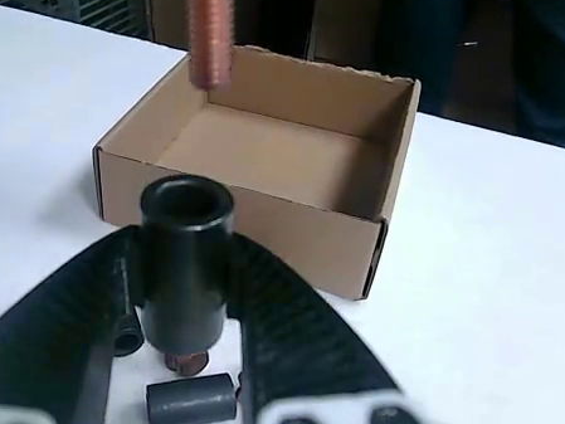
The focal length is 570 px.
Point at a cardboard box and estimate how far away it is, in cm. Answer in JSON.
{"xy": [307, 140], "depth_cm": 40.6}
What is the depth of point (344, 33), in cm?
117.9
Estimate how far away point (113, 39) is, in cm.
55.5
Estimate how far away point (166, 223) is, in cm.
12.0
